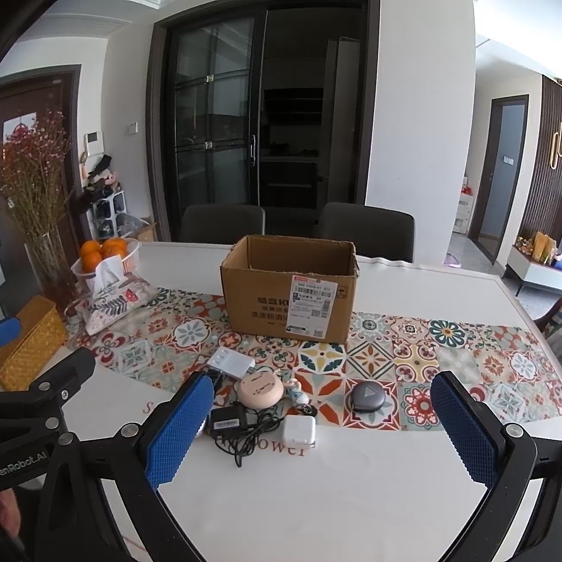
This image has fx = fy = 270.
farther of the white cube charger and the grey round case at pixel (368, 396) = the grey round case
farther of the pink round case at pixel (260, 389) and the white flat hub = the white flat hub
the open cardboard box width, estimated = 23.4cm
